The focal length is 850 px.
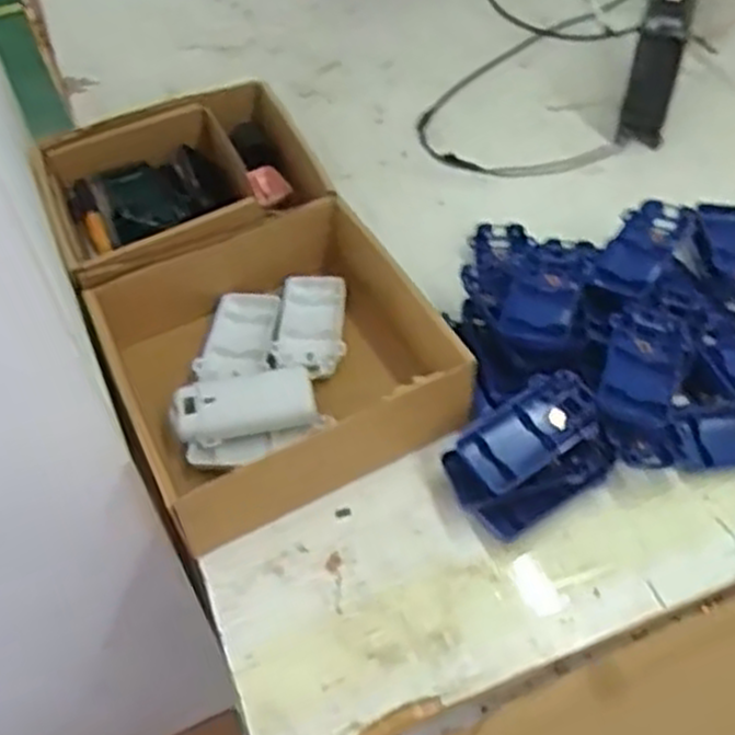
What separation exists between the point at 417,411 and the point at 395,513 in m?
0.067

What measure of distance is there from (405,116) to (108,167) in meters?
0.284

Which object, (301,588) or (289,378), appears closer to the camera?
(301,588)

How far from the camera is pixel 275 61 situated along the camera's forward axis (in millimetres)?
886

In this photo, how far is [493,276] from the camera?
24.84 inches

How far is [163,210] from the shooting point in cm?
67.8

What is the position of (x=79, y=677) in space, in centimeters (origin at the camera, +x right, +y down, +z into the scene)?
(-23.7, 25.4, 71.4)

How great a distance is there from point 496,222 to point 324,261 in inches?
5.87

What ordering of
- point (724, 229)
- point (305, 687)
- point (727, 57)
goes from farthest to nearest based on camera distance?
point (727, 57)
point (724, 229)
point (305, 687)

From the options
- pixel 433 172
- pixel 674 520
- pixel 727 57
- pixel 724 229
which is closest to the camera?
pixel 674 520

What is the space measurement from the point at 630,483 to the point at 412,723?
0.203 meters

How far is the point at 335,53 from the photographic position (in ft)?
2.901

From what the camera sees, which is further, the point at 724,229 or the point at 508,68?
the point at 508,68

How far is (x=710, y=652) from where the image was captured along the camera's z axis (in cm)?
50.8

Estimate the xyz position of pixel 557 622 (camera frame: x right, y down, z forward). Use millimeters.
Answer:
(110, 147, 506)

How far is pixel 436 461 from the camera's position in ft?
1.860

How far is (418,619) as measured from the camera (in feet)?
1.680

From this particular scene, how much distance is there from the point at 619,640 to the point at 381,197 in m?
0.410

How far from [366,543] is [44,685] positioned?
0.337m

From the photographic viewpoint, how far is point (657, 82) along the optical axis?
72.1 centimetres

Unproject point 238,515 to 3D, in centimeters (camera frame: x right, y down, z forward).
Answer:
(-7.9, 9.0, 52.6)

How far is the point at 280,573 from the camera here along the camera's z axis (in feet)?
1.731

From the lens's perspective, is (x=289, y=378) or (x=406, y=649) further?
(x=289, y=378)
